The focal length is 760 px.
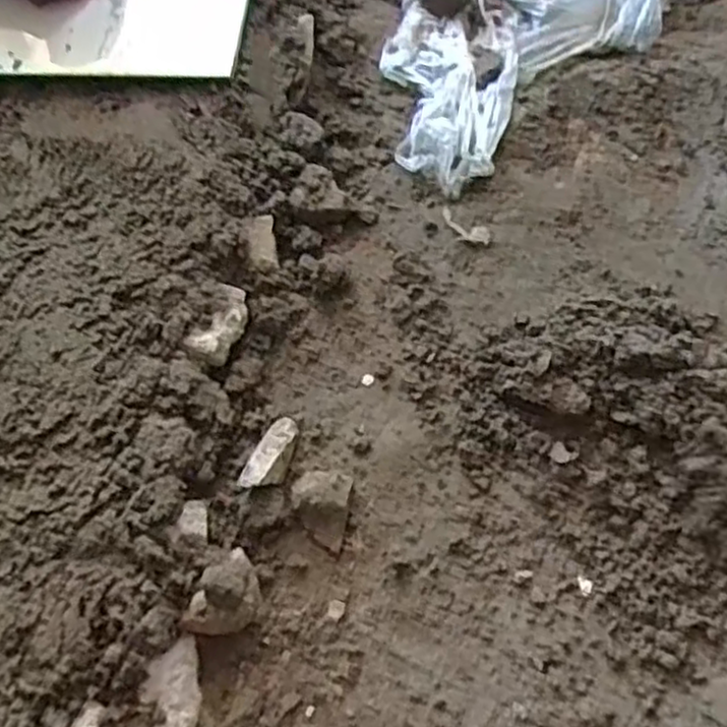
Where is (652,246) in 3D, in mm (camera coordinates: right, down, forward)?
(250, -103, 658)

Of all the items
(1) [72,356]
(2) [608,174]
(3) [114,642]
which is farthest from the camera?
(2) [608,174]

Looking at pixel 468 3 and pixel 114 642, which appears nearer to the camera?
pixel 114 642

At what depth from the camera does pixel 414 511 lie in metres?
0.619

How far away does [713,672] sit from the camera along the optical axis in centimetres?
56.5

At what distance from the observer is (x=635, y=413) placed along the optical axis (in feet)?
1.943

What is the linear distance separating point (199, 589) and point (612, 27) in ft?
2.061

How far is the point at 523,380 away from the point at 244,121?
340mm

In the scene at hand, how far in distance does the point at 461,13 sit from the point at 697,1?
9.23 inches

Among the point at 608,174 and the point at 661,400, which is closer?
the point at 661,400

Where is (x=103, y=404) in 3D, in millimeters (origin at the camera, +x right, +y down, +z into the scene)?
(-203, 30, 599)

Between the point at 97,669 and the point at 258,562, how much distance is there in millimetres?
130

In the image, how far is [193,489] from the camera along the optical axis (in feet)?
1.983

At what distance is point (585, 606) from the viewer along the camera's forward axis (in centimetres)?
58.9

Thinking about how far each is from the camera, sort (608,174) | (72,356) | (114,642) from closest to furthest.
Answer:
(114,642) → (72,356) → (608,174)

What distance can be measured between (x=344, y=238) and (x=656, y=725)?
1.456ft

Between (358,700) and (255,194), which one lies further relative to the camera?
(255,194)

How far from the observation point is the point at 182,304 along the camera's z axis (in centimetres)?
63.2

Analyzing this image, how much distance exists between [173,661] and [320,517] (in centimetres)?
14.3

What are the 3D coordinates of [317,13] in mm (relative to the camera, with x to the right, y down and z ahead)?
(-47, -361, 751)

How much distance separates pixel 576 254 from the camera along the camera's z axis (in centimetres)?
66.5

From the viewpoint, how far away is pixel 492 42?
731mm

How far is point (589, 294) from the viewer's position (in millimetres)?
650
